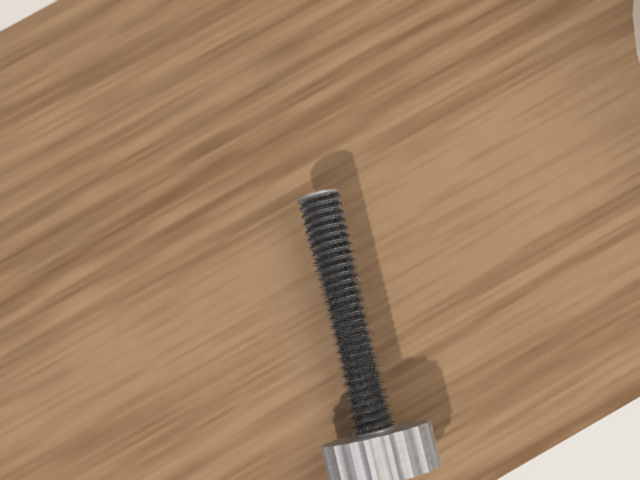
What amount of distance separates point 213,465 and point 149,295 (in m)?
0.065

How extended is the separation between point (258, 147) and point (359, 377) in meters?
0.093

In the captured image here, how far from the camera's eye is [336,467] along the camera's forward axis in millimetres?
378

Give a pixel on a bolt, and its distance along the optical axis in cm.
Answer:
(376, 434), 38.4 cm

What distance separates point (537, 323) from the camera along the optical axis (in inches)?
16.30

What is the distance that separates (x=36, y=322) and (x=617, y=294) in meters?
0.209

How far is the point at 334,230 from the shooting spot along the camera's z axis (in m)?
0.392

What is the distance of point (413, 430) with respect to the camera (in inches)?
14.86

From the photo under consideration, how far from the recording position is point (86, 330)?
0.413 metres

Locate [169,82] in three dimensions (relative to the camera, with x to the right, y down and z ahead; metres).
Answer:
(-0.055, -0.058, 0.422)

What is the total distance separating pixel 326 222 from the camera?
39.3 centimetres

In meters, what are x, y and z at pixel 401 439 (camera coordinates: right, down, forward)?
(0.026, 0.065, 0.374)

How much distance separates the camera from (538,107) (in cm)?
42.2

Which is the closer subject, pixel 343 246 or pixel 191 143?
pixel 343 246

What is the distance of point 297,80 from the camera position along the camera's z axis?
1.386 ft

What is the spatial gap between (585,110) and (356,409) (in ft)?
0.454

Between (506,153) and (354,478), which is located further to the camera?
(506,153)
